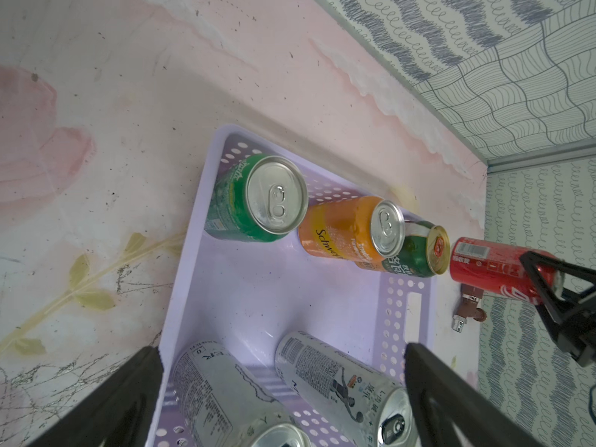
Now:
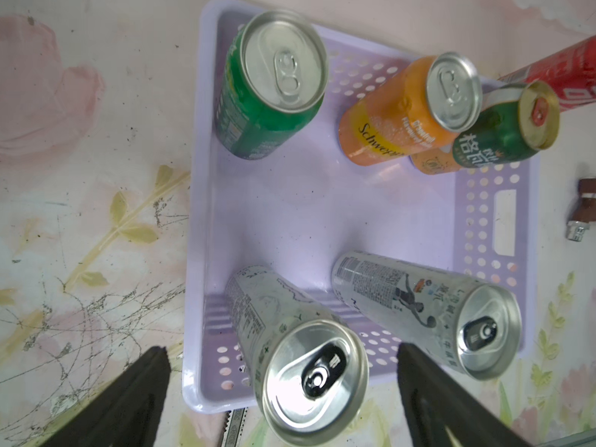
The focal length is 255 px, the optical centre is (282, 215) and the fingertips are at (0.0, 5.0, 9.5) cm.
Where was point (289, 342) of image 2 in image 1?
[255, 445]
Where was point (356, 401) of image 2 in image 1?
out of view
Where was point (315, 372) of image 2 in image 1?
out of view
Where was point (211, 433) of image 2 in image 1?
out of view
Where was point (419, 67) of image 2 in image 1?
[367, 203]
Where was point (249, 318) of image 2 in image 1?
[212, 411]
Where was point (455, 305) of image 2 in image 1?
[378, 405]
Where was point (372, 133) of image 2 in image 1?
[326, 238]
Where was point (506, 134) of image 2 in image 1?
[417, 257]
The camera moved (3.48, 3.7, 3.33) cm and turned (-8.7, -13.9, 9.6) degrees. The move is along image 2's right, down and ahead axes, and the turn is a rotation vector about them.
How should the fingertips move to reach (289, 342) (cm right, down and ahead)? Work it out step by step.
Match in image 1: (255, 445)
Lens distortion: small
Corrected for the turn = (255, 445) rotated by (8.7, 13.9, -9.6) degrees = (349, 383)
Shift in x = 349 - 289 = 60 px
Pixels from centre = 349 - 282 = 67 px
Depth = (focal length * move right - pixels from centre * move ahead) / shift = (255 * 3.48 - 67 * 3.33) / 60 = (887.4 - 223.11) / 60 = 664.29 / 60 = 11.1 cm
Right of the camera: about 0.3 cm
Down from the camera: about 5.1 cm
Offset = (right, down, depth) - fingertips = (0.3, 5.1, 11.1) - (0.0, 5.0, 9.5) = (0.3, 0.1, 1.6) cm
Is that point where the fingertips would close? maybe
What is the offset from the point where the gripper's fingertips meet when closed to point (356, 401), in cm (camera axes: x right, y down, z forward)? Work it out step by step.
Match in image 1: out of view, so can't triangulate
Estimated depth: about 12.4 cm
Right of the camera: about 3.6 cm
Down from the camera: about 8.5 cm
Offset = (right, down, depth) - fingertips = (3.6, 8.5, 12.4) - (0.0, 5.0, 9.5) = (3.6, 3.5, 2.9) cm
Is that point where the fingertips would close? no
